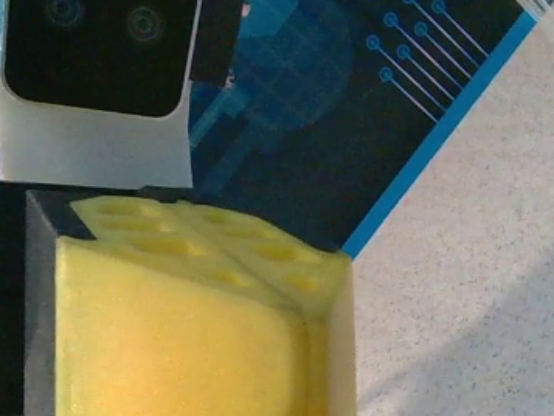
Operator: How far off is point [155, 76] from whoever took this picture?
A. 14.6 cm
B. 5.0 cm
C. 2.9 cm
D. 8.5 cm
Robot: A. 14.6 cm
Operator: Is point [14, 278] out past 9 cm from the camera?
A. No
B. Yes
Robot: B. Yes
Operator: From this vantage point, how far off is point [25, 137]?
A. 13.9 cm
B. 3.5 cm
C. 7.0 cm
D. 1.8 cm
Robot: A. 13.9 cm
